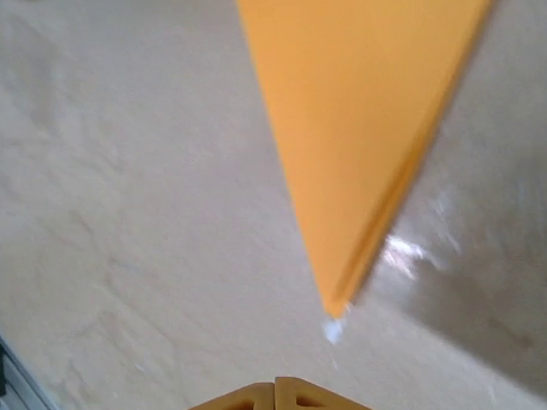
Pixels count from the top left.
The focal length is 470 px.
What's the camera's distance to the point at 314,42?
10.8 centimeters
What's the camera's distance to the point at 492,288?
9.3 centimeters
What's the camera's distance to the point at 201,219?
14.9 centimeters
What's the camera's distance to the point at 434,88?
9.2 centimeters
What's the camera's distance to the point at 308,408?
7.7 centimeters
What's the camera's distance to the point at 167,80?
14.5 centimeters
